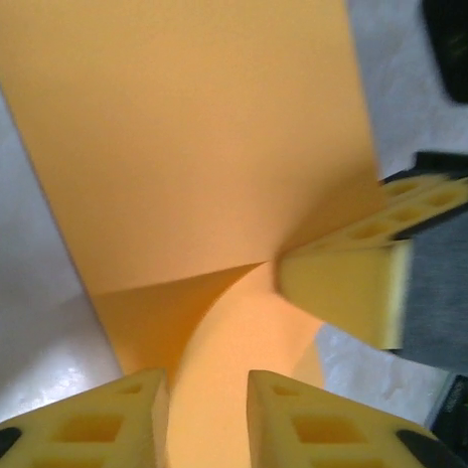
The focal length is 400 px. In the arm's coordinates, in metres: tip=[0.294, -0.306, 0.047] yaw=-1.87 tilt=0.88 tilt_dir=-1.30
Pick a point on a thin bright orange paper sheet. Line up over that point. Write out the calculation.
Thin bright orange paper sheet: pixel (196, 131)
Where the gripper would land: (122, 356)
Offset right in the image ≈ 0.012 m
Offset up in the image ≈ 0.066 m
Image right, in the arm's axes = (cos(yaw), sin(yaw)) = (cos(-1.87), sin(-1.87)) = (-0.295, -0.956)
Image up, in the arm's axes = (-sin(yaw), cos(yaw)) = (0.956, -0.295)
Move = offset right × image right + offset up × image up = 0.012 × (-0.295, -0.956) + 0.066 × (0.956, -0.295) = (0.060, -0.031) m
Target = tip + move = (0.294, -0.306) + (0.060, -0.031) = (0.354, -0.337) m
Length of the move = √(0.060² + (-0.031)²) = 0.068 m
Lined up already (within 0.02 m)? 0.068 ≥ 0.02, so no
